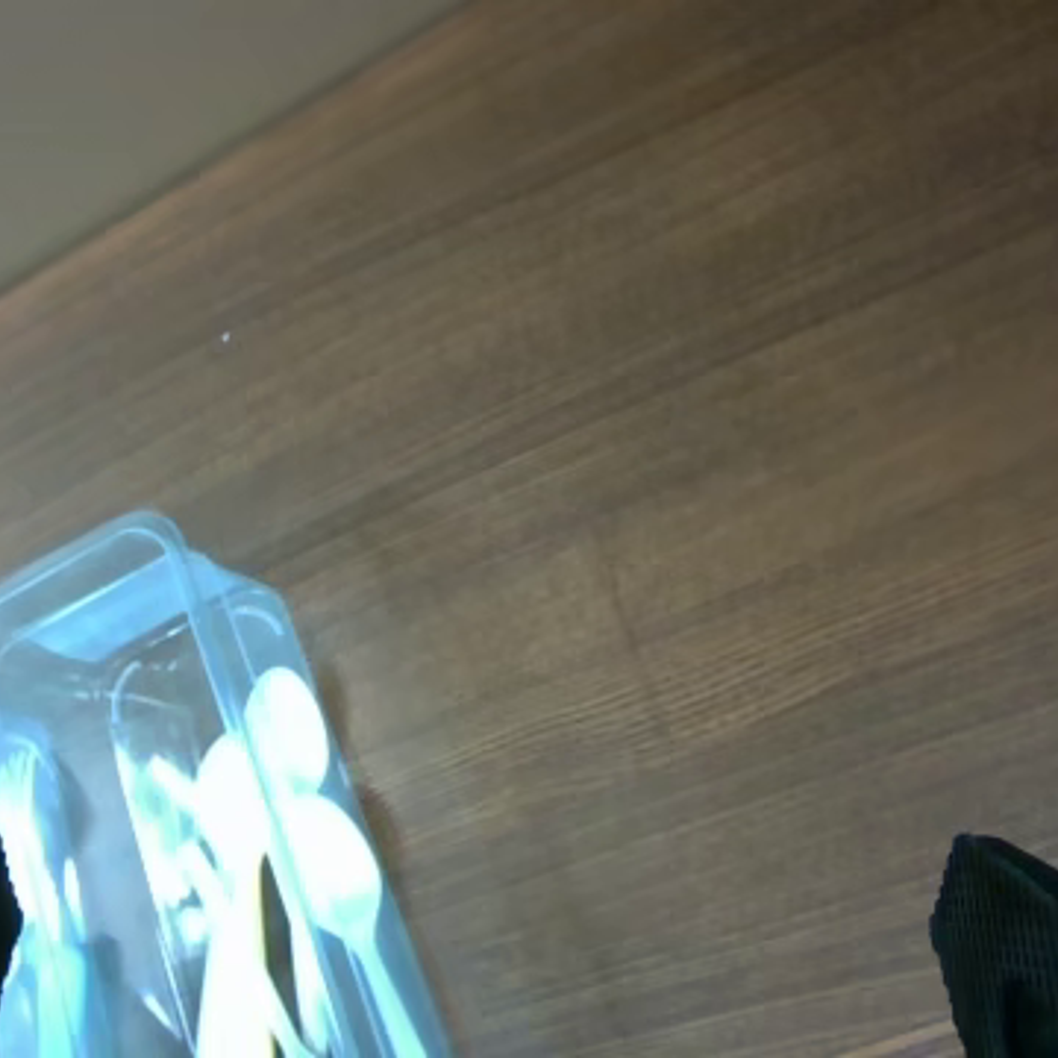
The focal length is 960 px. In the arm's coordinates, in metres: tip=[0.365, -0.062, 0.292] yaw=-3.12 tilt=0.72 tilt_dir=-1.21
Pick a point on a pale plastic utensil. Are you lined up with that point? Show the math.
Pale plastic utensil: pixel (327, 841)
Where the gripper would land if lowered straight down: (688, 791)
Offset right in the picture ≈ -0.154 m
Offset up in the picture ≈ -0.024 m
Picture right, in the arm's axes = (cos(yaw), sin(yaw)) = (cos(-3.12), sin(-3.12)) = (-1.000, -0.022)
Picture up, in the arm's axes = (-sin(yaw), cos(yaw)) = (0.022, -1.000)
Move = offset right × picture right + offset up × picture up = -0.154 × (-1.000, -0.022) + (-0.024) × (0.022, -1.000) = (0.153, 0.027) m
Goal = tip + move = (0.365, -0.062) + (0.153, 0.027) = (0.518, -0.035) m
Length of the move = √(0.153² + 0.027²) = 0.155 m
Lined up (within 0.02 m)? 0.155 ≥ 0.02, so no
